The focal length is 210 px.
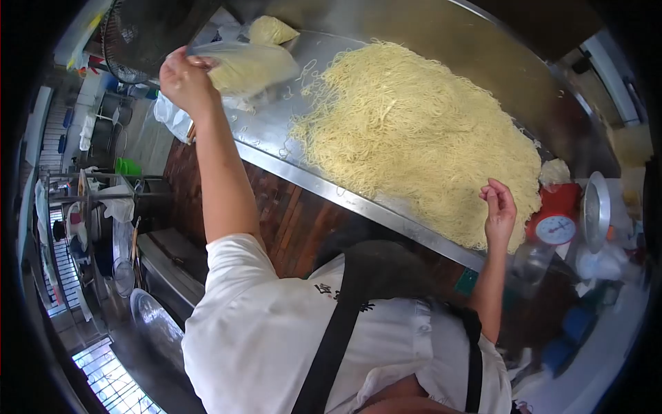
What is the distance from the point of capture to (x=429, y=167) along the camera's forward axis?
0.585m

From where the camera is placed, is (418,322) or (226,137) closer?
(418,322)

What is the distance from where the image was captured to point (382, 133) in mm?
578

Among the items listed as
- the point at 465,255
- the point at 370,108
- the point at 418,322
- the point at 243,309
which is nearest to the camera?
the point at 243,309

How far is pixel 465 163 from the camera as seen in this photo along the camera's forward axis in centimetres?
54.2

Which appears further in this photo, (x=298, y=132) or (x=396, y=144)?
(x=298, y=132)

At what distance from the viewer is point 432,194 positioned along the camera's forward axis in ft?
1.956

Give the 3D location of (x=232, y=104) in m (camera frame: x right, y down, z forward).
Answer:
(-0.380, -0.385, 0.649)

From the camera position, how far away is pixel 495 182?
0.336 meters

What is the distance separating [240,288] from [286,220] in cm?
140.1

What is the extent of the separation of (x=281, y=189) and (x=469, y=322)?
151.6 cm

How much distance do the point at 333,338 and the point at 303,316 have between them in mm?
38

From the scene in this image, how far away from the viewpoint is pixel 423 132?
530mm

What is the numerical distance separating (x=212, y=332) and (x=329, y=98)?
2.399 ft

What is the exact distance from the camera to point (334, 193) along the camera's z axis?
0.667 meters

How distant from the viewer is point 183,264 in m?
1.064

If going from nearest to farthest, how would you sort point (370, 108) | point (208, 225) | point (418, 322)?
1. point (418, 322)
2. point (208, 225)
3. point (370, 108)

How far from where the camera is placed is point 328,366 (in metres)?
0.151

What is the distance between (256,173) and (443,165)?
1.389 metres

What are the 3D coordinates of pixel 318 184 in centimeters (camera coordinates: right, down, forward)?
(-5.8, -8.1, 68.1)

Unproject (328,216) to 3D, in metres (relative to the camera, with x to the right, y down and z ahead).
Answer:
(-0.056, 0.047, 1.541)

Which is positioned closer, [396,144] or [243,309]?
[243,309]

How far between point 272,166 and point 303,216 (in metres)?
0.883
